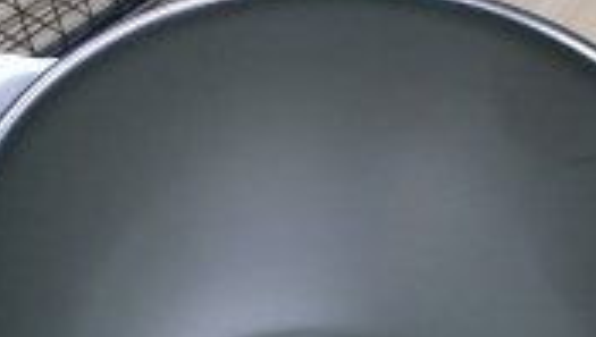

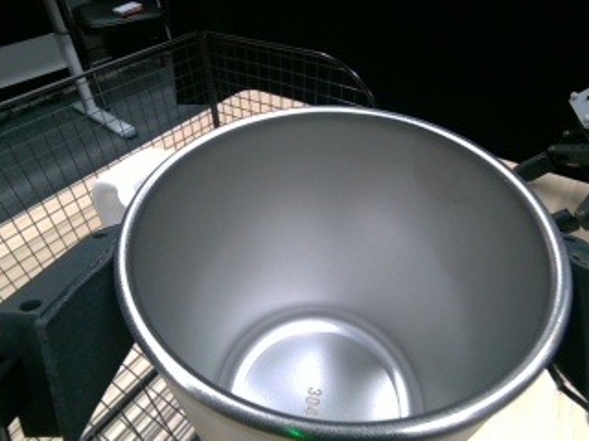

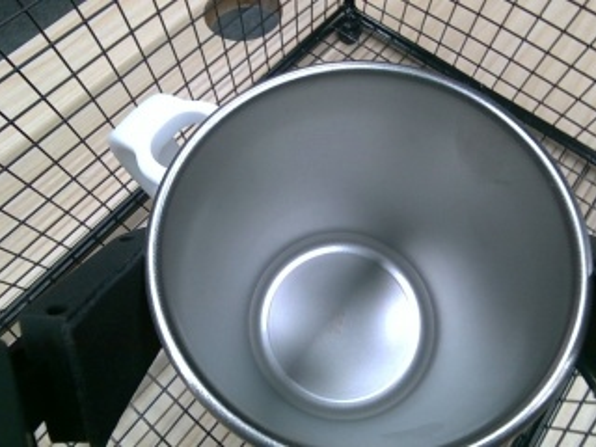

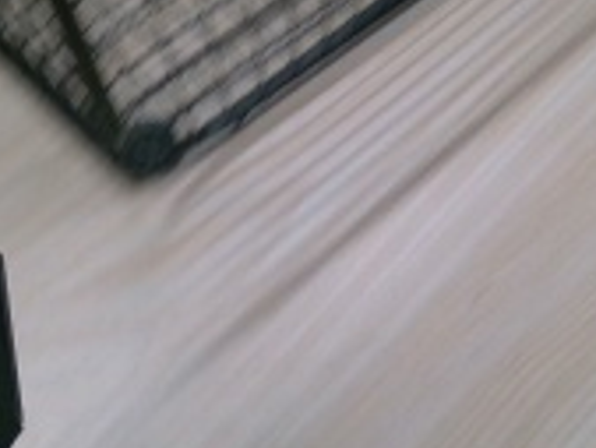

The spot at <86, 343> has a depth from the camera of 197mm.
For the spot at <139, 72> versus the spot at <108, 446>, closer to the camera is the spot at <108, 446>.
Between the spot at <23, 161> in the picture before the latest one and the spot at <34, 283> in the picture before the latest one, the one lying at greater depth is the spot at <23, 161> in the picture before the latest one.
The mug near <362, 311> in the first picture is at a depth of 122mm.
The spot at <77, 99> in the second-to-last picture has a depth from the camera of 235mm.
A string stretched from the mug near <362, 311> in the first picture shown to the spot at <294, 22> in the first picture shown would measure 50mm.
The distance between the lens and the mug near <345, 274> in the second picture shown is 141mm.
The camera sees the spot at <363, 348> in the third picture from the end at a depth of 139mm.
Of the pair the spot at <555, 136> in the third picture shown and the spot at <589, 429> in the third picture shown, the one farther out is the spot at <555, 136> in the third picture shown.
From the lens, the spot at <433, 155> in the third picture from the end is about 107mm away.
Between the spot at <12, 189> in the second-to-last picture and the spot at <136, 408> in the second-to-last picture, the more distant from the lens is the spot at <12, 189> in the second-to-last picture.
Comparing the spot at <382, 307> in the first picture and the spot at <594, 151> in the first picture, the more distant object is the spot at <382, 307> in the first picture.
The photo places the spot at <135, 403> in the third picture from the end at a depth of 275mm.
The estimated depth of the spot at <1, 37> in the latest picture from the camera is 259mm.
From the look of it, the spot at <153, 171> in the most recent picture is 225mm from the camera.
